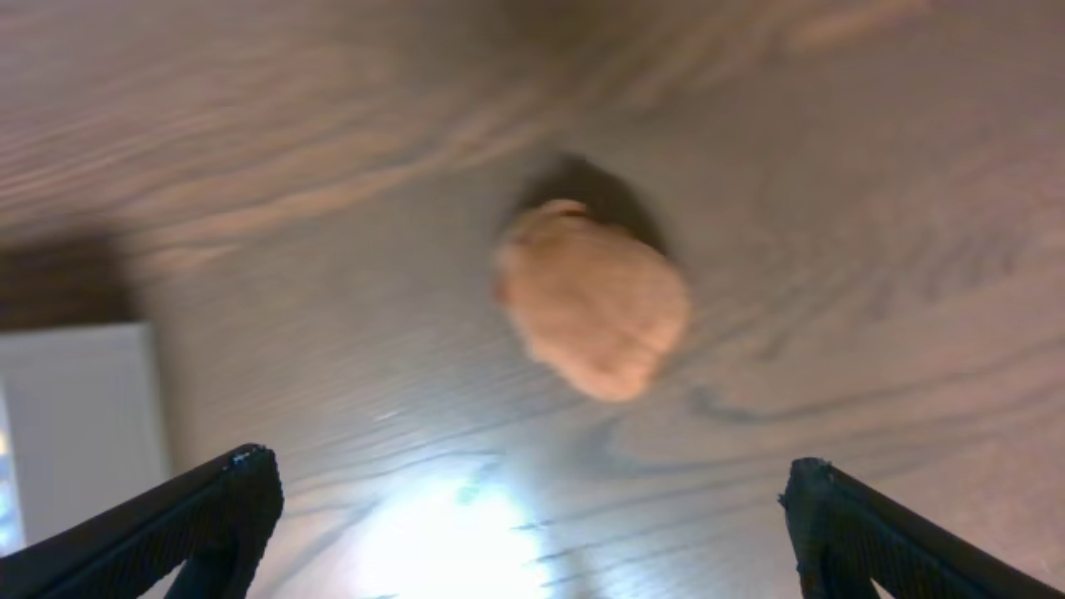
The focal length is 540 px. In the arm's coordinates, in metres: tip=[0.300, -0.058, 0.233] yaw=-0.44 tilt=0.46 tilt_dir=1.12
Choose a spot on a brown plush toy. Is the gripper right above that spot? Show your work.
Brown plush toy: pixel (589, 290)
Going straight down, the gripper lands at: (527, 366)
Error right in the picture ≈ 0.029 m
Error up in the picture ≈ 0.044 m
Picture right, in the arm's axes = (cos(yaw), sin(yaw)) = (cos(-0.44), sin(-0.44)) = (0.905, -0.426)
Picture up, in the arm's axes = (-sin(yaw), cos(yaw)) = (0.426, 0.905)
Move = error right * picture right + error up * picture up = 0.029 * (0.905, -0.426) + 0.044 * (0.426, 0.905) = (0.045, 0.027) m
Target = tip + move = (0.300, -0.058) + (0.045, 0.027) = (0.345, -0.031) m
Distance to move = sqrt(0.045^2 + 0.027^2) = 0.052 m
Lined up (within 0.02 m)? 0.052 >= 0.02, so no
